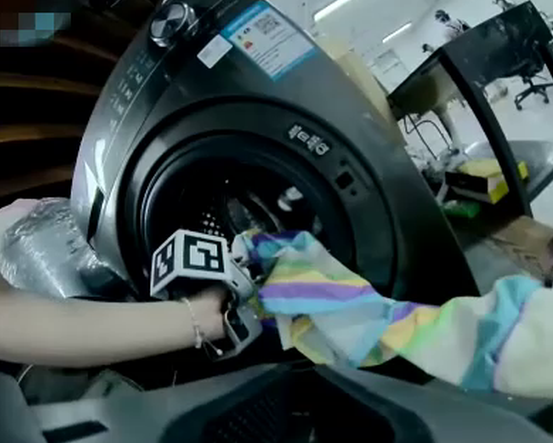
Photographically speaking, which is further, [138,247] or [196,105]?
[138,247]

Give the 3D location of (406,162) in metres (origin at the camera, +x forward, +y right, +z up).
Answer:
(0.234, 0.155, 0.078)

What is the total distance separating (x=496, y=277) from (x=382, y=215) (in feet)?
1.53

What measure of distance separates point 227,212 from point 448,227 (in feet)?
2.32

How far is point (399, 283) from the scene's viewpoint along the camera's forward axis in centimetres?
27.0

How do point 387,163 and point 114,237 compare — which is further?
point 114,237

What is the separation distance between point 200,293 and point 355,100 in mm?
294

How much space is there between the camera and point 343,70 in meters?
0.22

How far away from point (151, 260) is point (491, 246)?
0.88m

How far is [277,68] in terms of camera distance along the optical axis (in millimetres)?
230

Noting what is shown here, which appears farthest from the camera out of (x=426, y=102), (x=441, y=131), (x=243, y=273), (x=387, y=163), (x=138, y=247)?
(x=441, y=131)

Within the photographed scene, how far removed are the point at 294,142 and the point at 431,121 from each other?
101.9cm

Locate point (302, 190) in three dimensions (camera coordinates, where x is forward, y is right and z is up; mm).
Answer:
(279, 33, 40)

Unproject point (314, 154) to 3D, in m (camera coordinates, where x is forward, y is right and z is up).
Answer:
(0.258, 0.044, 0.083)

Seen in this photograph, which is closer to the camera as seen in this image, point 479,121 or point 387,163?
point 387,163

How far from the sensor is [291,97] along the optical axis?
0.773 feet

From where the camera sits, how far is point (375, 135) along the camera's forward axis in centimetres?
23.2

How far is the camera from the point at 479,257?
0.46 metres

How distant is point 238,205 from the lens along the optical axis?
0.79m

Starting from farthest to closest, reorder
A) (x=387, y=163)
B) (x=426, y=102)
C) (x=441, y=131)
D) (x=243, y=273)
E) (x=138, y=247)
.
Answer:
(x=441, y=131), (x=426, y=102), (x=138, y=247), (x=243, y=273), (x=387, y=163)

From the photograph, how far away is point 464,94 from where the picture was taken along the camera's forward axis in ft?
1.34

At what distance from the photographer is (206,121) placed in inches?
10.87

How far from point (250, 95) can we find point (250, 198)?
0.53m
